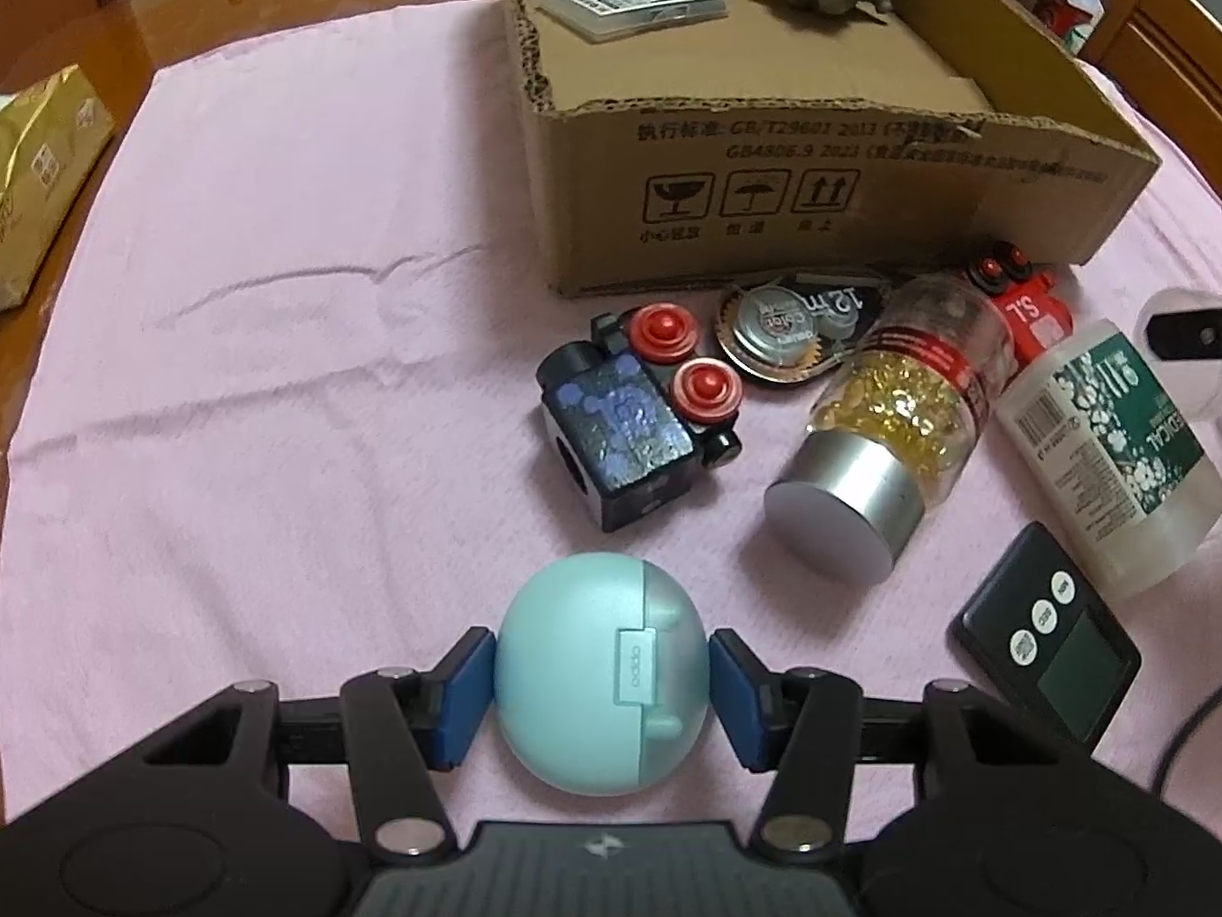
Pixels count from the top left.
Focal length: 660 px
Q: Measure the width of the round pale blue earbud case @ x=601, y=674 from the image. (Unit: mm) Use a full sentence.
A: The breadth of the round pale blue earbud case @ x=601, y=674 is about 47 mm.
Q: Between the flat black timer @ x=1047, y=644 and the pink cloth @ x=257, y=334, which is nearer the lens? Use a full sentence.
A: Of the two, the pink cloth @ x=257, y=334 and the flat black timer @ x=1047, y=644, the one nearest the camera is the flat black timer.
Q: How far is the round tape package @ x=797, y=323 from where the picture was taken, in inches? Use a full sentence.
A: The camera sees the round tape package @ x=797, y=323 at a depth of 7.8 in.
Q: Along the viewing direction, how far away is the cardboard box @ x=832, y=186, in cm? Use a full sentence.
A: The cardboard box @ x=832, y=186 lies at roughly 17.7 cm from the camera.
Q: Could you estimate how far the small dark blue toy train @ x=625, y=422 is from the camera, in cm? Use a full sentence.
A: The camera is separated from the small dark blue toy train @ x=625, y=422 by 16.3 cm.
